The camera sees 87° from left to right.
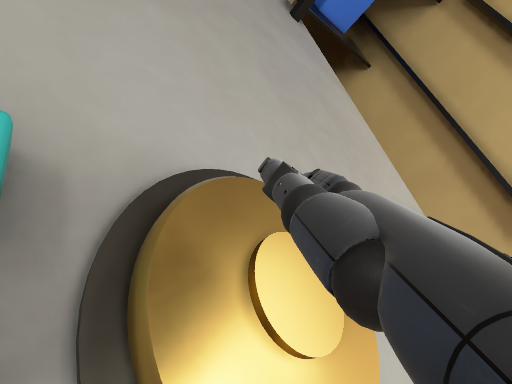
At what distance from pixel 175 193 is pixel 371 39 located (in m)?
1.759

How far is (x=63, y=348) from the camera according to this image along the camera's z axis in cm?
15.8

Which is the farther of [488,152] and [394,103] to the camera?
[394,103]

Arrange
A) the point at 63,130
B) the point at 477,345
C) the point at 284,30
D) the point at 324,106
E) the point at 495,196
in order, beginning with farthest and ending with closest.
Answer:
1. the point at 495,196
2. the point at 284,30
3. the point at 324,106
4. the point at 63,130
5. the point at 477,345

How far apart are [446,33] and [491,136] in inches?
21.89

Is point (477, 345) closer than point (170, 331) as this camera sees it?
Yes

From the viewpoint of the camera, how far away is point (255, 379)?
0.580 ft

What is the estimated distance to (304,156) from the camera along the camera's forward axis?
50.3cm

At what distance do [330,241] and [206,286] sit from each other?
0.138m

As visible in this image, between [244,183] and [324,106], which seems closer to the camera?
[244,183]

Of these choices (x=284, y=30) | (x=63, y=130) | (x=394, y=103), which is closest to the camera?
(x=63, y=130)

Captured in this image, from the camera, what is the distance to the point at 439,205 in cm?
122.0

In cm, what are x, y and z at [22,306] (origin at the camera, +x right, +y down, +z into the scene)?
(-13.5, 6.6, 15.6)

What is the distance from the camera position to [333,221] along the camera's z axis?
80 mm

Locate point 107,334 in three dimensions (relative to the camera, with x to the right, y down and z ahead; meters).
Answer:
(-0.091, 0.088, 0.167)

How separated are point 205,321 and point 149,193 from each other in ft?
0.398

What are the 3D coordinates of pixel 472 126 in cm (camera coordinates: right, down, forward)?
(93.2, -28.2, 116.6)

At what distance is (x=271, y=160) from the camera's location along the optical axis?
0.147 m

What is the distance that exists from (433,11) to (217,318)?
176.8 cm

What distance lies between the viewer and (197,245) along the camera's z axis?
20.6 centimetres

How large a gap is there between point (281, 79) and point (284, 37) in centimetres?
34.9

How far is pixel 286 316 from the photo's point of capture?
203mm

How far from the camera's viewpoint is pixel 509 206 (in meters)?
1.046
